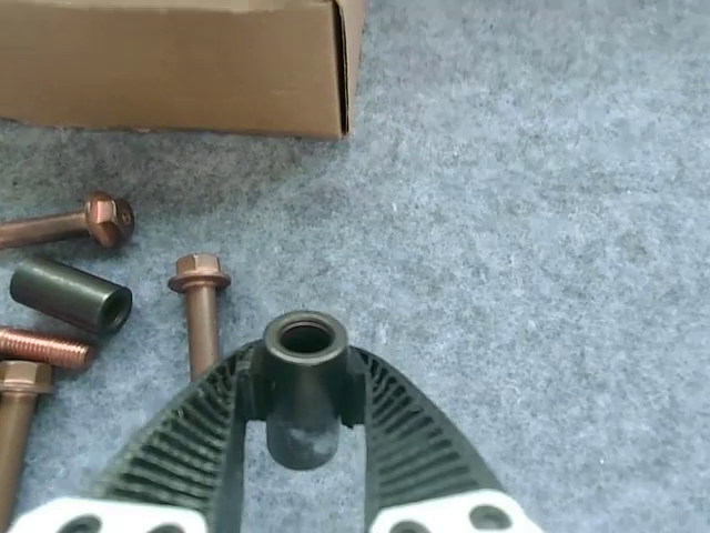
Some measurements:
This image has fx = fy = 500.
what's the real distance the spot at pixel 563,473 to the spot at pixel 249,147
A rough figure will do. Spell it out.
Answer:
sixteen centimetres
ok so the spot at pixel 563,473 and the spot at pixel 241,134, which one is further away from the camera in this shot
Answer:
the spot at pixel 241,134
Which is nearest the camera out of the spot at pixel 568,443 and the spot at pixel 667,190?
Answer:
the spot at pixel 568,443
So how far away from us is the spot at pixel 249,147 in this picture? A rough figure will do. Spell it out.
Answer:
twenty centimetres
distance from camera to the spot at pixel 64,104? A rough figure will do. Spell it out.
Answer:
nineteen centimetres
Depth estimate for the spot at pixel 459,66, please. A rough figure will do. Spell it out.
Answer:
twenty-one centimetres
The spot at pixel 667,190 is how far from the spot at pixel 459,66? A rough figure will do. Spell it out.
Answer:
nine centimetres
